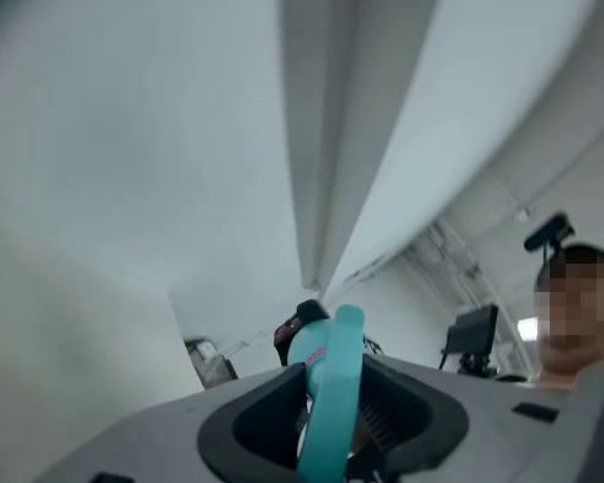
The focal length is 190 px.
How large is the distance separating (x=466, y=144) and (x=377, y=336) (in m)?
2.263

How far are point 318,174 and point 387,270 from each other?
236.8cm

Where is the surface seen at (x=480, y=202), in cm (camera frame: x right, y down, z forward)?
(166.6, -42.7, 130.7)

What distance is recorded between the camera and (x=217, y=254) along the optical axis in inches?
24.05

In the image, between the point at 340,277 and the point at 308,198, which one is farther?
the point at 340,277

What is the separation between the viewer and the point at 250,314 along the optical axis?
4.892ft

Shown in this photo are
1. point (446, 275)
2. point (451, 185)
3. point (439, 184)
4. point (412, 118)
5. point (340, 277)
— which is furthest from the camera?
point (446, 275)

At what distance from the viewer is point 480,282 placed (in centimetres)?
161.2

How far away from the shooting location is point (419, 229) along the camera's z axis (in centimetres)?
170.7

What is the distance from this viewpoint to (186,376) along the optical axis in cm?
43.0

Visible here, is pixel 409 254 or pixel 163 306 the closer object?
pixel 163 306

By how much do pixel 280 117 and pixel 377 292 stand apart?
2.462 meters

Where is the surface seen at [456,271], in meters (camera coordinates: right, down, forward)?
(1.895, 0.332, 1.811)

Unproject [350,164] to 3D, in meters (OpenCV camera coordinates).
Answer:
(0.127, -0.211, 0.479)

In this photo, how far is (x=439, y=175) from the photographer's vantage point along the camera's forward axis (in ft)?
2.113

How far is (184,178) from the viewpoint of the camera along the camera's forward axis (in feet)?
1.137

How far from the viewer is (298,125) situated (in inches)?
15.21

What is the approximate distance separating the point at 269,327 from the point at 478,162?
7.850ft

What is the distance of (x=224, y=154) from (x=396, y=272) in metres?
2.697

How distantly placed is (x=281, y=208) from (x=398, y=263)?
251.0 centimetres

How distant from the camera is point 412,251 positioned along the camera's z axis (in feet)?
8.137

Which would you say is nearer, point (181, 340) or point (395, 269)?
point (181, 340)

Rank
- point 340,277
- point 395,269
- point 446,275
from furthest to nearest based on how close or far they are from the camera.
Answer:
point 395,269
point 446,275
point 340,277
